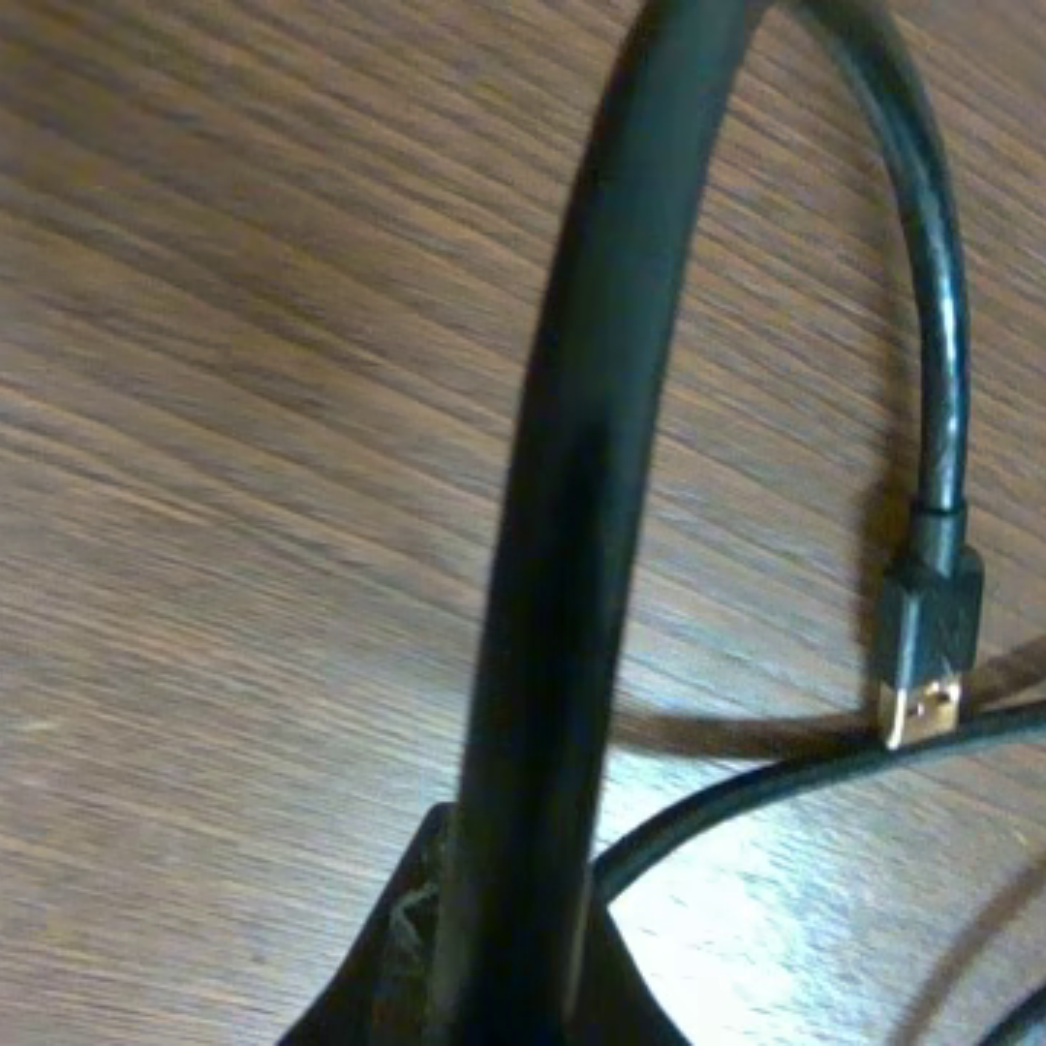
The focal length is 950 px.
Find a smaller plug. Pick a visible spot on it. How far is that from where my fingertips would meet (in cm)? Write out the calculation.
Where the fingertips would meet: pixel (503, 859), depth ≈ 9.5 cm
Smaller plug: pixel (928, 614), depth ≈ 14.1 cm
Ahead = object depth - fingertip depth = 14.1 - 9.5 = 4.6 cm
Right of the fingertips ≈ 6.3 cm
Down from the fingertips ≈ -2.0 cm
Distance = √(ahead² + right² + down²) = √(4.6² + 6.3² + (-2.0)²) = 8.1 cm
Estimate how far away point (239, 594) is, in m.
0.13
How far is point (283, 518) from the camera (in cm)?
12.6
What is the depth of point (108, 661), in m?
0.13
